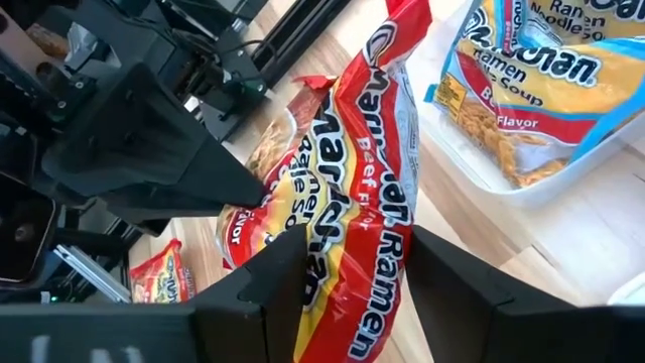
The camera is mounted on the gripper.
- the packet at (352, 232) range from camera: 3.7 inches.
